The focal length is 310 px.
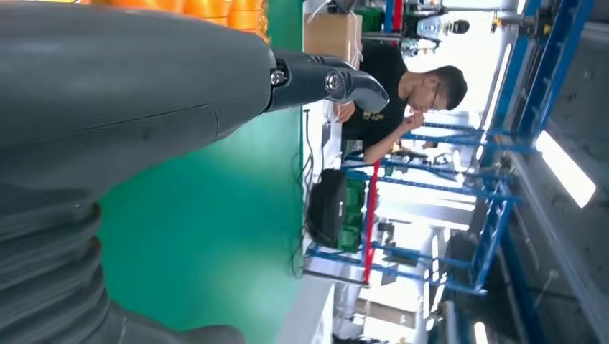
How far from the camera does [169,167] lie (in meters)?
0.442
